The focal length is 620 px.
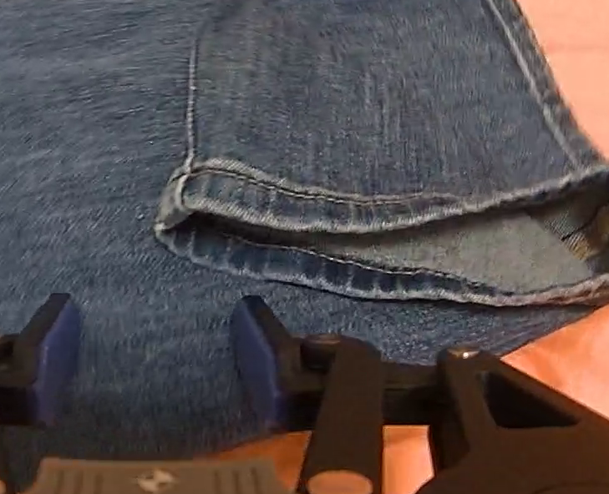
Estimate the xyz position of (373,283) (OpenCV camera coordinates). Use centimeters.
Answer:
(2.1, 1.1, 19.2)

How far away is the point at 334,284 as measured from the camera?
18.9 centimetres

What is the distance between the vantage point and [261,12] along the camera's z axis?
23.0cm

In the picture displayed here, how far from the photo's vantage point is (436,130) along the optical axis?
0.22 meters

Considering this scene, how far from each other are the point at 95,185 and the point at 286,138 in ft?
0.21

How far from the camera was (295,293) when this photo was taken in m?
0.19

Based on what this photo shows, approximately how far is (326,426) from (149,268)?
11.4 cm

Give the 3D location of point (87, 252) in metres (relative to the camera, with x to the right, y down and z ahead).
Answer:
(-0.064, 0.002, 0.177)

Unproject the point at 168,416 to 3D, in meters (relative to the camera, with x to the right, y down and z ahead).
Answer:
(-0.035, 0.046, 0.162)

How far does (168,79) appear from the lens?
21.0cm

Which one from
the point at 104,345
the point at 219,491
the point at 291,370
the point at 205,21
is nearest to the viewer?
the point at 219,491

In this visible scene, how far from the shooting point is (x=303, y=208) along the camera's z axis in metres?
0.19

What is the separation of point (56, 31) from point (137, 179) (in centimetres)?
7.2

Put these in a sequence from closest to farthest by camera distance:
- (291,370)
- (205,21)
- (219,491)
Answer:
(219,491)
(291,370)
(205,21)

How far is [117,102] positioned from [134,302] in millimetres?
73

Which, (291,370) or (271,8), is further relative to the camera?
(271,8)

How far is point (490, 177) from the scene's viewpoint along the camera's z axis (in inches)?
8.62

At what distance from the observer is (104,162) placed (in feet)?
0.63

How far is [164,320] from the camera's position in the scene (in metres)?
0.17

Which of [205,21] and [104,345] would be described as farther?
[205,21]

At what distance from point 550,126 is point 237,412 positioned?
0.17 meters

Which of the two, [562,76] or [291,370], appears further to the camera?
[562,76]

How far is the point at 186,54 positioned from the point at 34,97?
0.06 metres
